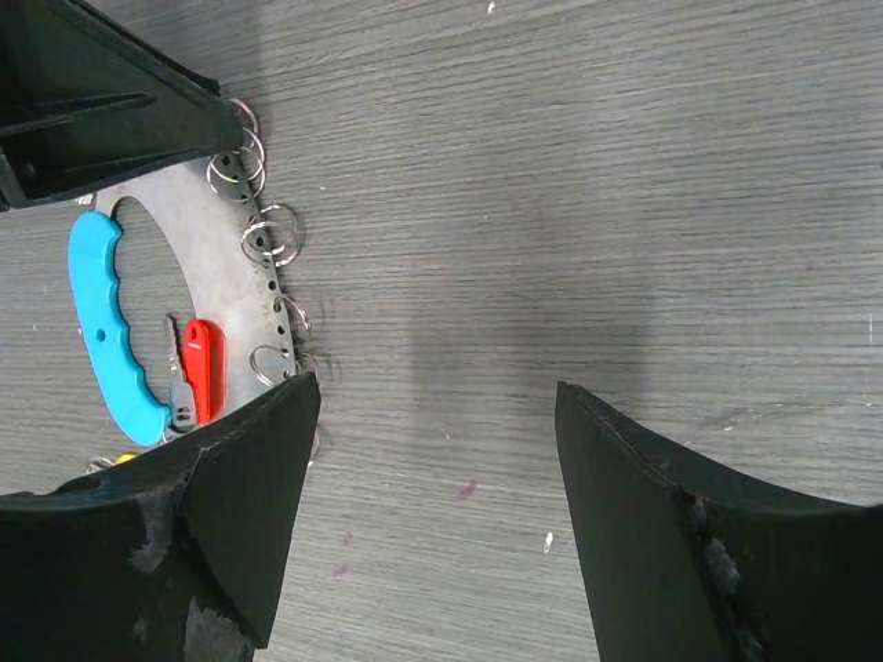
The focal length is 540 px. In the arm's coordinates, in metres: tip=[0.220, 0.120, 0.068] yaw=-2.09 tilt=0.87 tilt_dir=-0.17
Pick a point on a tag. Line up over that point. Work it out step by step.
Tag: at (104, 324)
Going straight down, the gripper lands at: (492, 369)
Offset right in the picture: about -0.194 m
Offset up in the picture: about 0.013 m
Picture right, in the arm's axes = (cos(yaw), sin(yaw)) = (cos(-2.09), sin(-2.09)) = (-0.496, -0.868)
Picture up, in the arm's axes = (-sin(yaw), cos(yaw)) = (0.868, -0.496)
Move = offset right * picture right + offset up * picture up = -0.194 * (-0.496, -0.868) + 0.013 * (0.868, -0.496) = (0.108, 0.162) m
Target = tip + move = (0.220, 0.120) + (0.108, 0.162) = (0.328, 0.282) m
Distance to move = sqrt(0.108^2 + 0.162^2) = 0.195 m
Already lined up (within 0.02 m)? 0.195 >= 0.02, so no
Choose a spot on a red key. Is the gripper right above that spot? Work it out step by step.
Red key: at (202, 364)
Going straight down, the gripper lands at: (492, 369)
Offset right in the picture: about -0.131 m
Offset up in the picture: about -0.004 m
Picture right, in the arm's axes = (cos(yaw), sin(yaw)) = (cos(-2.09), sin(-2.09)) = (-0.496, -0.868)
Picture up, in the arm's axes = (-sin(yaw), cos(yaw)) = (0.868, -0.496)
Move = offset right * picture right + offset up * picture up = -0.131 * (-0.496, -0.868) + (-0.004) * (0.868, -0.496) = (0.062, 0.116) m
Target = tip + move = (0.220, 0.120) + (0.062, 0.116) = (0.282, 0.236) m
Distance to move = sqrt(0.062^2 + 0.116^2) = 0.132 m
Lined up (within 0.02 m)? 0.132 >= 0.02, so no
